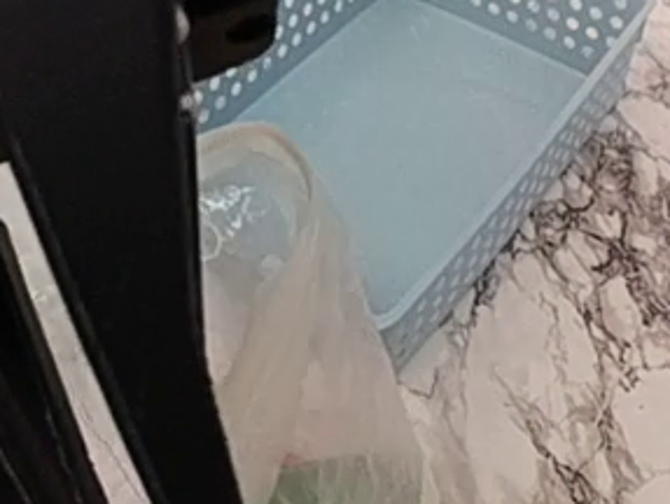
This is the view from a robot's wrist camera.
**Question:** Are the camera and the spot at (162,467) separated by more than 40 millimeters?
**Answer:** yes

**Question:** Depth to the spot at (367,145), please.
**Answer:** ~495 millimeters

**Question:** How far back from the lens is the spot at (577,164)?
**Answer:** ~480 millimeters

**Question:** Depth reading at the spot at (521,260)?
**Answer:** ~442 millimeters

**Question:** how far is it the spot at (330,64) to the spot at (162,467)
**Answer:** ~495 millimeters

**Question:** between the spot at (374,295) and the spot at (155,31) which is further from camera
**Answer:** the spot at (374,295)

